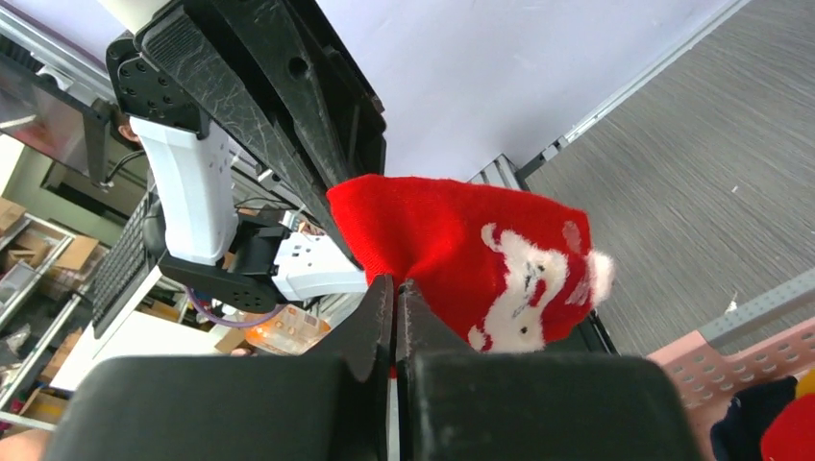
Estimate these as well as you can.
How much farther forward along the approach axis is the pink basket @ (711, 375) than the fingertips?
approximately 0.028 metres

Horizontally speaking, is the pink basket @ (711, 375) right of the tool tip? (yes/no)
yes

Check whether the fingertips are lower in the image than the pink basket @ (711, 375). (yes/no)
no

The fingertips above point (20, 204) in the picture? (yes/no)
no

